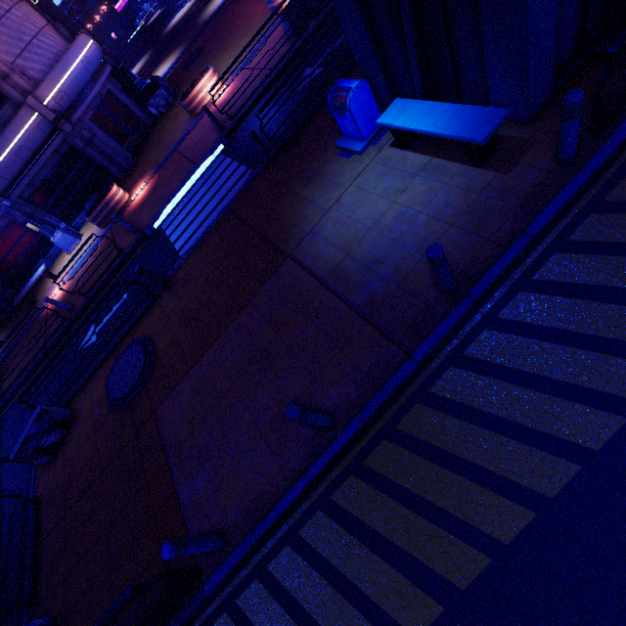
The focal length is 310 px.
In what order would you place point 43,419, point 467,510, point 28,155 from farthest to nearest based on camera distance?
point 28,155 → point 43,419 → point 467,510

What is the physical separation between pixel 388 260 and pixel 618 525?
174 inches

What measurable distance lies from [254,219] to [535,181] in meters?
6.46

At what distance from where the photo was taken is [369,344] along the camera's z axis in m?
5.30

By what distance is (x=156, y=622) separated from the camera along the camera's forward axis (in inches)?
205

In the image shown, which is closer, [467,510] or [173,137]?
[467,510]

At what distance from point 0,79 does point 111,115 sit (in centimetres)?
456

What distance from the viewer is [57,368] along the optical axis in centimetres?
1224

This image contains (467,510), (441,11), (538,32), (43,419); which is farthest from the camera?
(43,419)

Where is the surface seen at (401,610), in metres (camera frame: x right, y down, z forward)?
(1.07, 3.61, 3.80)

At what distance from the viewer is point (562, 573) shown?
324 centimetres

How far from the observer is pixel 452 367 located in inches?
183

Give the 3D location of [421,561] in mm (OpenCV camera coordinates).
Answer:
(1344, 3096, 3893)

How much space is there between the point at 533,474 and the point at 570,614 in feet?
4.05

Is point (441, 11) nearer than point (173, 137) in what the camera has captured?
Yes

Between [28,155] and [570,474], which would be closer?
[570,474]

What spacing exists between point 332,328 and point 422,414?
2138mm

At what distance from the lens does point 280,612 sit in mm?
4488

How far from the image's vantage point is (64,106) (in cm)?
1472

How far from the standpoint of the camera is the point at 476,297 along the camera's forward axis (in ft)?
15.3

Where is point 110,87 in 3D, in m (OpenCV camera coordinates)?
(-11.37, -12.63, 17.53)

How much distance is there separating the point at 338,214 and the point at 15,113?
17762mm

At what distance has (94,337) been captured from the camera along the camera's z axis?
1160 cm
